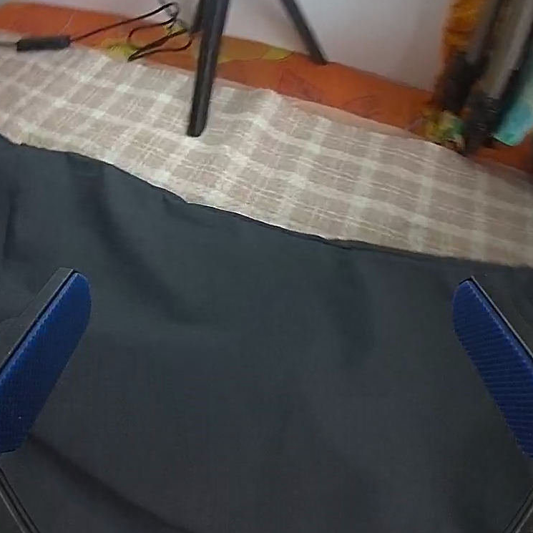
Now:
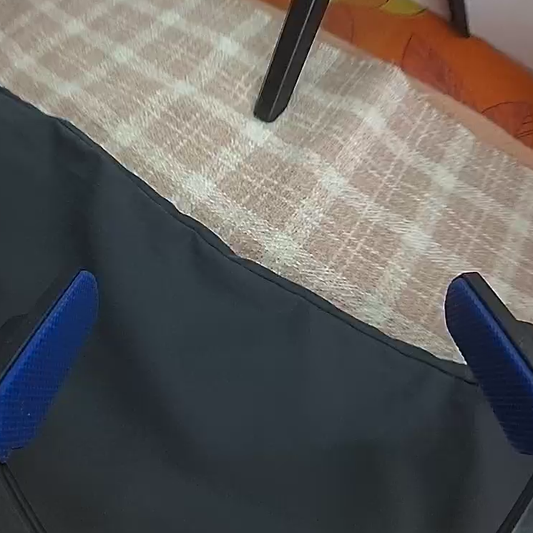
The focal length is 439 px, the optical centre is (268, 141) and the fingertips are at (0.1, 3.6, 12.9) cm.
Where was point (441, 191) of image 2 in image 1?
[311, 154]
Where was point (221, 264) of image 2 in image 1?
[183, 206]
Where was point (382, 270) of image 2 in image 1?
[279, 200]
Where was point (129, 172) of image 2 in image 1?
[121, 169]
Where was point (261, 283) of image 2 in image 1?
[208, 213]
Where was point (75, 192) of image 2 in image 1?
[90, 186]
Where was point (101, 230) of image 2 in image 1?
[111, 200]
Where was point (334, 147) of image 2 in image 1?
[238, 140]
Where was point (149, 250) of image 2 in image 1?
[139, 206]
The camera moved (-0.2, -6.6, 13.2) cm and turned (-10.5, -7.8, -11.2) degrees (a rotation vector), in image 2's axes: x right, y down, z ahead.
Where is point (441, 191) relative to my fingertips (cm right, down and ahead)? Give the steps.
In image 1: (311, 154)
Lens distortion: noticeable, but triangulation still works here
Corrected for the turn = (311, 154) rotated by (10.5, 7.8, 11.2) degrees = (378, 87)
Shift in y = 87 - 191 = -104 px
Pixels from centre = 87 - 141 = -54 px
Depth = (focal length * move down - pixels from centre * move ahead) / shift = (439 * (-6.6) - (-54) * 13.2) / (-104) = (-2897.4 - (-712.8)) / (-104) = -2184.6 / (-104) = 21.0 cm
Right of the camera ≈ 8.9 cm
Down from the camera ≈ 2.6 cm
Offset = (right, down, depth) - fingertips = (8.9, 2.6, 21.0) - (0.1, 3.6, 12.9) = (8.8, -1.0, 8.1) cm
Would the fingertips close on that exact spot? no
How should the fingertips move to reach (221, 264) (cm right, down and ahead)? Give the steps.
In image 1: (183, 206)
Lens distortion: small
Corrected for the turn = (183, 206) rotated by (10.5, 7.8, 11.2) degrees = (241, 114)
Shift in y = 114 - 264 = -150 px
Pixels from centre = 114 - 141 = -27 px
Depth = (focal length * move down - pixels from centre * move ahead) / shift = (439 * (-6.6) - (-27) * 13.2) / (-150) = (-2897.4 - (-356.4)) / (-150) = -2541 / (-150) = 16.9 cm
Right of the camera ≈ -1.9 cm
Down from the camera ≈ 4.9 cm
Offset = (right, down, depth) - fingertips = (-1.9, 4.9, 16.9) - (0.1, 3.6, 12.9) = (-2.0, 1.3, 4.0) cm
Would the fingertips close on that exact spot? no
